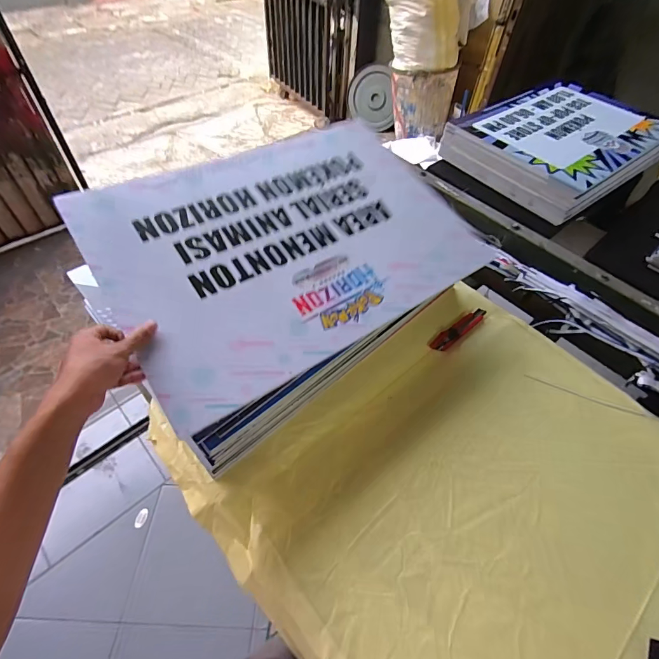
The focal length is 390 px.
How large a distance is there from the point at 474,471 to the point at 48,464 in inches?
21.11

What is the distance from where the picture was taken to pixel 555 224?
0.966m

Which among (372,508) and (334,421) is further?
(334,421)

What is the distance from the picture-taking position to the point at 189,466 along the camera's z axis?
58.5cm

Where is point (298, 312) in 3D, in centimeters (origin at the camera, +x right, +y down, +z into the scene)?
(-4.4, -2.5, 57.9)

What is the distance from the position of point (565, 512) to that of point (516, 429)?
0.127 metres

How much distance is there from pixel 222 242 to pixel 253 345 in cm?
18.3

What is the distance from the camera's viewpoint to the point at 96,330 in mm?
493

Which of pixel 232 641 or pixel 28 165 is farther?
pixel 28 165

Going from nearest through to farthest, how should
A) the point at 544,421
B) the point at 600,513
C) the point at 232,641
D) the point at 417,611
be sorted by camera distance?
the point at 417,611, the point at 600,513, the point at 544,421, the point at 232,641

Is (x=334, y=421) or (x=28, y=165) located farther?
(x=28, y=165)

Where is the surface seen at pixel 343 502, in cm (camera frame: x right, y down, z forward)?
(2.1, 24.7, 56.5)

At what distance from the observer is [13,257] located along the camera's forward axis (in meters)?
2.320

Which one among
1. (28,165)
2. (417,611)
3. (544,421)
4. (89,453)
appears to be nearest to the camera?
(417,611)

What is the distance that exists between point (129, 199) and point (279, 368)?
36.1 centimetres

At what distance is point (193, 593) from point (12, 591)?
1.166 m

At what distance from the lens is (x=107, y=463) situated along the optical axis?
1.508 meters

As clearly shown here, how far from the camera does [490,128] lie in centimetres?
105.6

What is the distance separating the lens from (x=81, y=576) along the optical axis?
4.245 feet

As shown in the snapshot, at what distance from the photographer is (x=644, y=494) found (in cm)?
57.2

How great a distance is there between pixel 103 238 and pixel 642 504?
86.8 cm

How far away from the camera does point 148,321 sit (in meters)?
0.511

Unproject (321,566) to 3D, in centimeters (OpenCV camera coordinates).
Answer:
(-0.9, 30.7, 51.6)
